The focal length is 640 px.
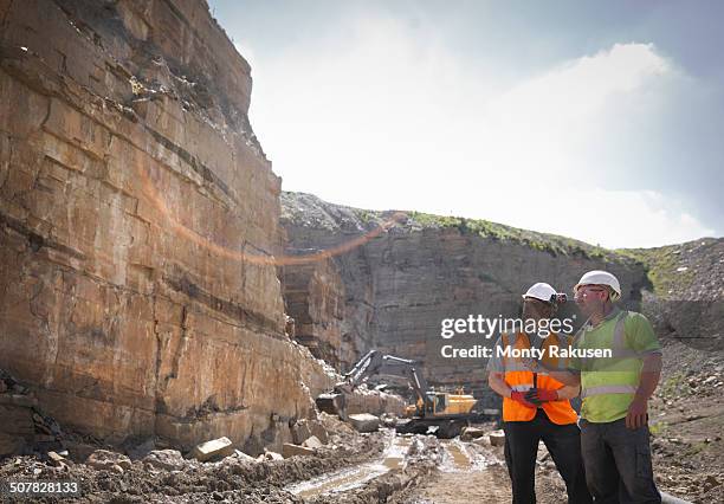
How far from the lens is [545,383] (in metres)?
4.73

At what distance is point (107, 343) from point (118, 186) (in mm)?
2230

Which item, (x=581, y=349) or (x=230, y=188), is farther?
(x=230, y=188)

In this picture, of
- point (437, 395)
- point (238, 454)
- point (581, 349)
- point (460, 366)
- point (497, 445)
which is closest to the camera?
point (581, 349)

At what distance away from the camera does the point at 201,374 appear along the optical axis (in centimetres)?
1085

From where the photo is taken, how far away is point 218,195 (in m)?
12.2

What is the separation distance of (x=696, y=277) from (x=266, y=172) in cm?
3530

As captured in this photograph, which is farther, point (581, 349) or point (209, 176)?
point (209, 176)

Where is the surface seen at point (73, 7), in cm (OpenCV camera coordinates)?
(-443, -375, 978)

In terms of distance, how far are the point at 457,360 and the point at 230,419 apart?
35.7m

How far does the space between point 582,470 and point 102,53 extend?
8.41 metres

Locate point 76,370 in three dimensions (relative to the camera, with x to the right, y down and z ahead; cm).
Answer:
(-362, 151, 807)

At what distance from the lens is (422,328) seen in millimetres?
47531

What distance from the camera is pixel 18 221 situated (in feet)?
24.7

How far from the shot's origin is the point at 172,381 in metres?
9.96

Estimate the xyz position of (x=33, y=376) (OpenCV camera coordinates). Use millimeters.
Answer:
(-3853, 1465, 7473)

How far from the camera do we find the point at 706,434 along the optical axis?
14.2 metres

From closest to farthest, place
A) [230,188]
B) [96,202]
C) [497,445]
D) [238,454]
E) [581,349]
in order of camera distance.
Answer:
[581,349]
[96,202]
[238,454]
[230,188]
[497,445]

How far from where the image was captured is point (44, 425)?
7273 mm

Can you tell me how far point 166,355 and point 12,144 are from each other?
3.90 meters

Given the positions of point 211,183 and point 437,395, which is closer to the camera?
point 211,183

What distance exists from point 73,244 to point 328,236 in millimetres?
42942

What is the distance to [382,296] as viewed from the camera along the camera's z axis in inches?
1973
